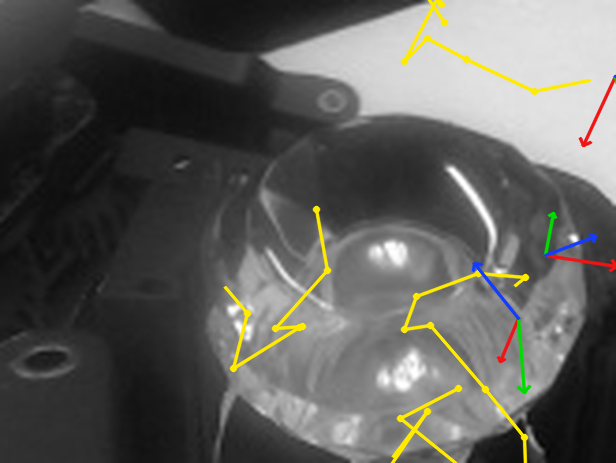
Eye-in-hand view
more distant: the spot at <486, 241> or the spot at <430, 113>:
the spot at <430, 113>
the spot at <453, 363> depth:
7.2 cm
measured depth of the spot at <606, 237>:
7.9 cm
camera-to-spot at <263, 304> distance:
7.5 cm
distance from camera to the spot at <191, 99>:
14.2 cm
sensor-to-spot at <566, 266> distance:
7.6 cm
